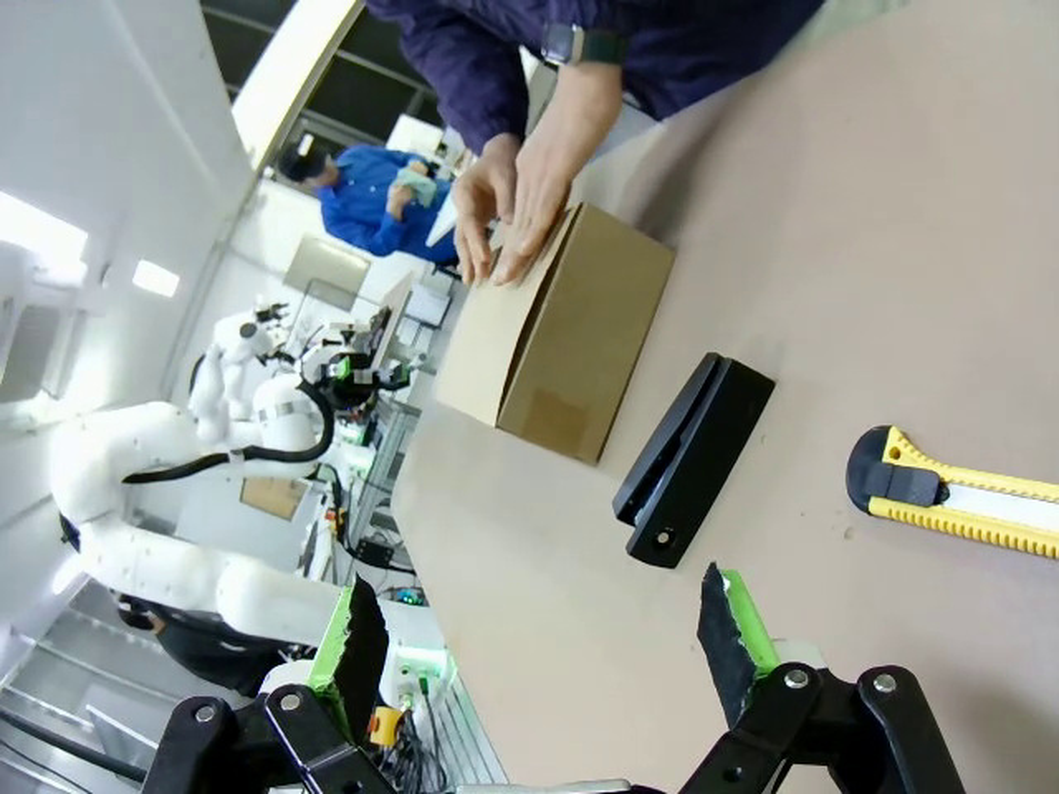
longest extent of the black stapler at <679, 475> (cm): 12
